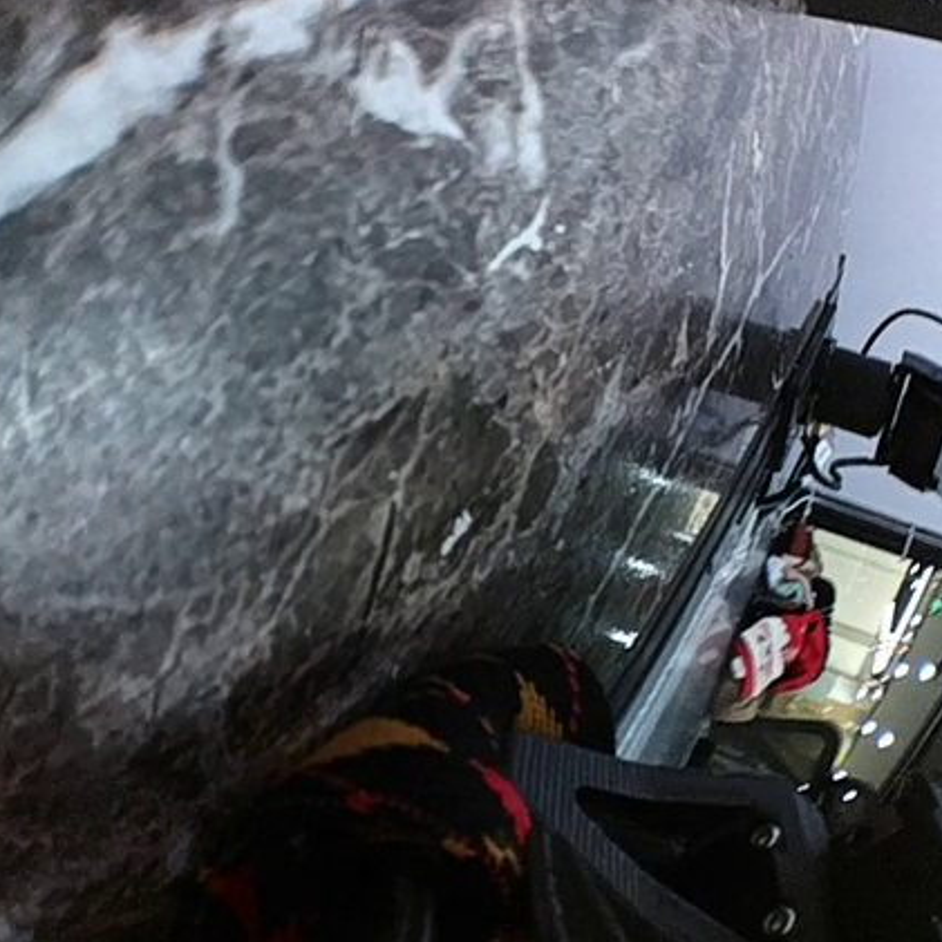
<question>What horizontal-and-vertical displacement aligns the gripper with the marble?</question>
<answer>The offset is 21 mm left and 72 mm up.</answer>
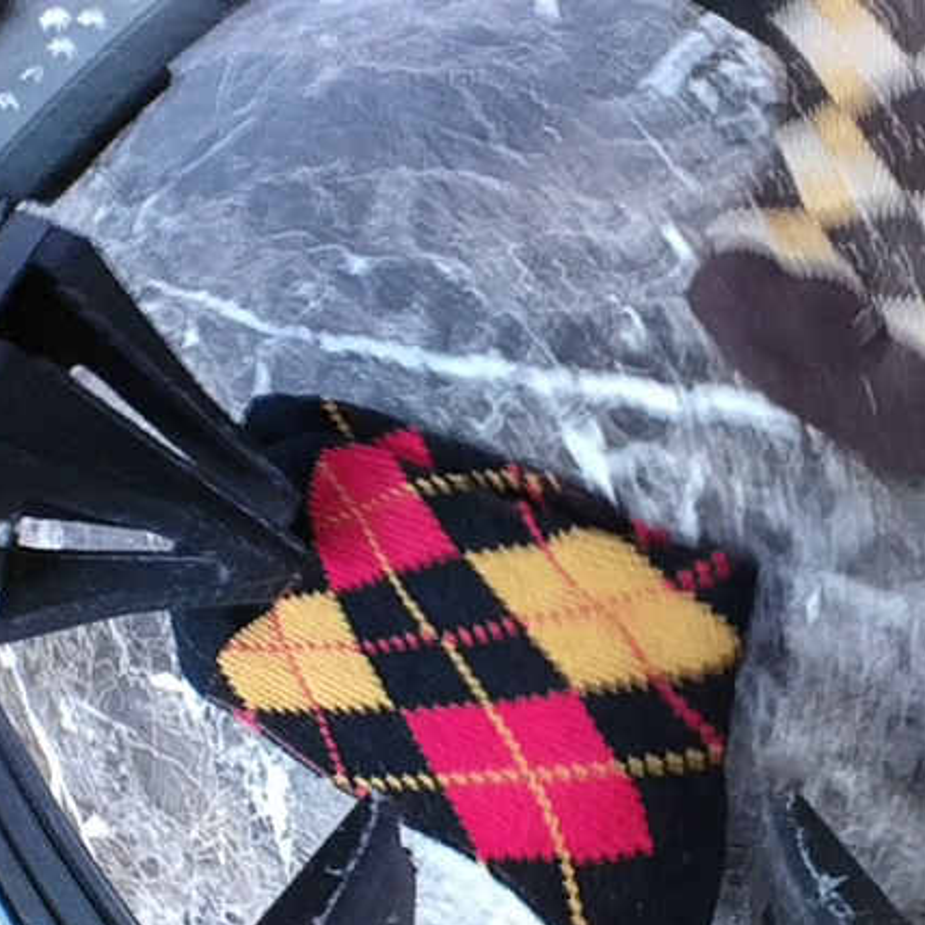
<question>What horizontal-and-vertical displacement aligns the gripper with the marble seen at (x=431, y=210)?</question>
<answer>The offset is 42 mm left and 81 mm up.</answer>
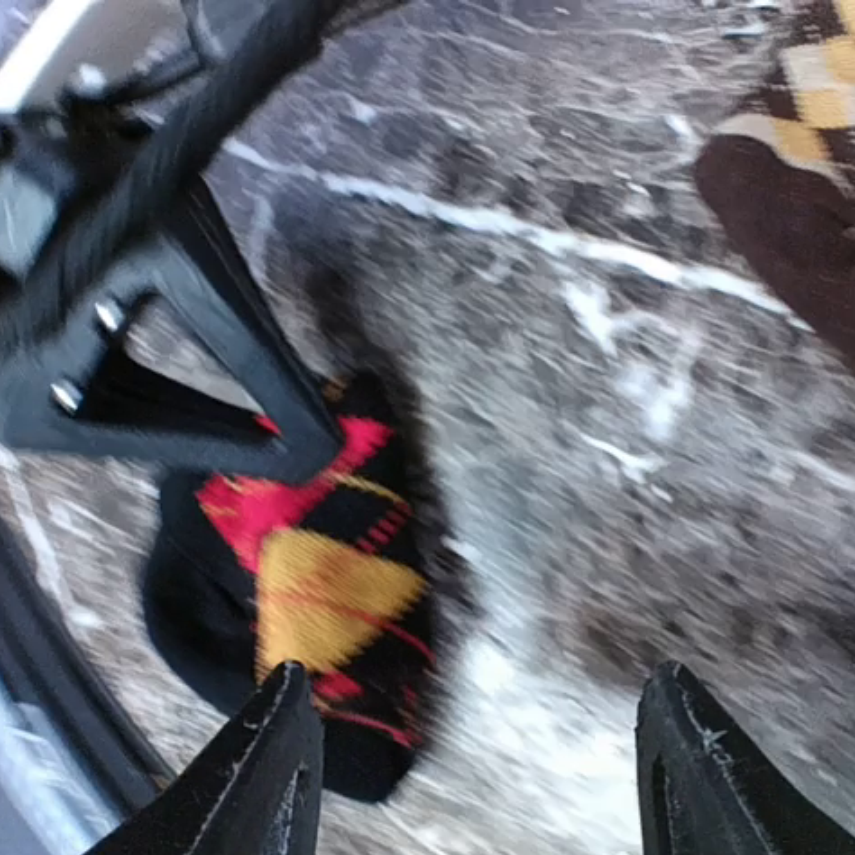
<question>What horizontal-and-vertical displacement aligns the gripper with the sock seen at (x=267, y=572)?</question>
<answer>The offset is 48 mm left and 0 mm up.</answer>
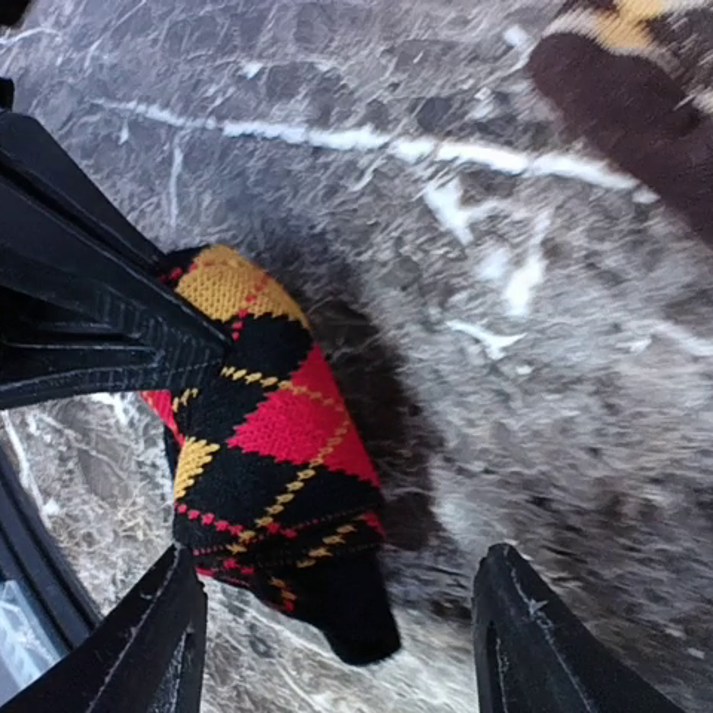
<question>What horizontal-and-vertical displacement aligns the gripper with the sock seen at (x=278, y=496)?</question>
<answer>The offset is 13 mm left and 17 mm up.</answer>
